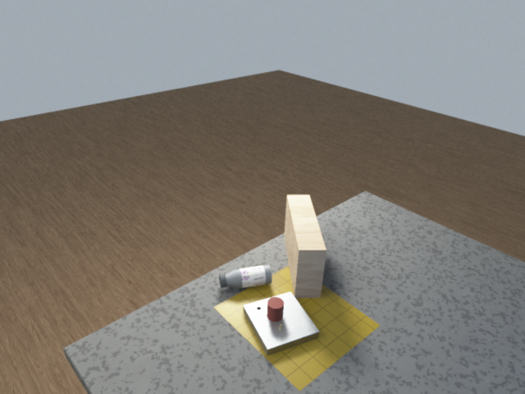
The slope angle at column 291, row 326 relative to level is 0°.
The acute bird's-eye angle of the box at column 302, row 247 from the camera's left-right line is 87°.
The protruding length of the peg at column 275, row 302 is 4 centimetres.
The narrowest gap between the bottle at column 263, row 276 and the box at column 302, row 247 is 5 centimetres.
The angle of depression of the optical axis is 30°.
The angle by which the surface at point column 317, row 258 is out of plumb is 0°.
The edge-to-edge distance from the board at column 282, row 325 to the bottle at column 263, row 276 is 5 centimetres.
